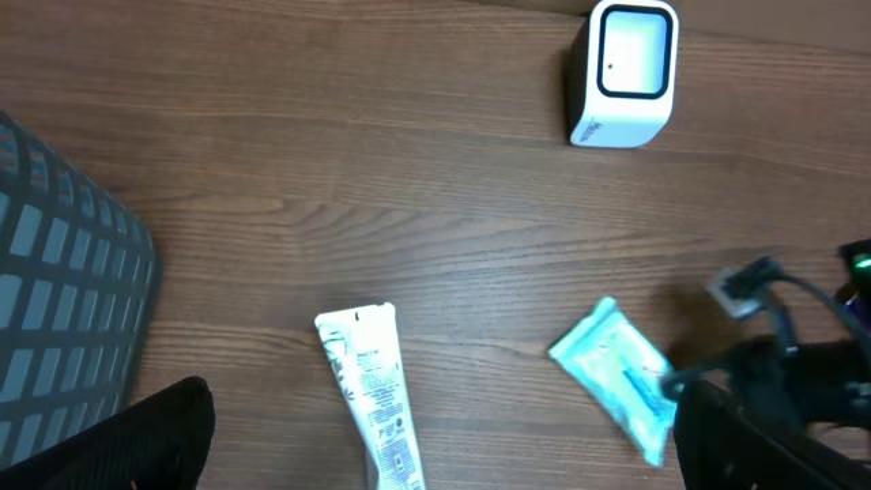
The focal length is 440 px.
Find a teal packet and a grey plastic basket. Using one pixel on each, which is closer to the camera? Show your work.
Teal packet: pixel (606, 354), depth ≈ 42.0 cm
Grey plastic basket: pixel (79, 257), depth ≈ 26.7 cm
Depths: 26.7 < 42.0
Closer: grey plastic basket
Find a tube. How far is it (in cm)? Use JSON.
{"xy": [358, 328], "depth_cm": 38.7}
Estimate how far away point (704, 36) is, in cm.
52.7
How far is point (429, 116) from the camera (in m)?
0.469
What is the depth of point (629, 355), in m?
0.420
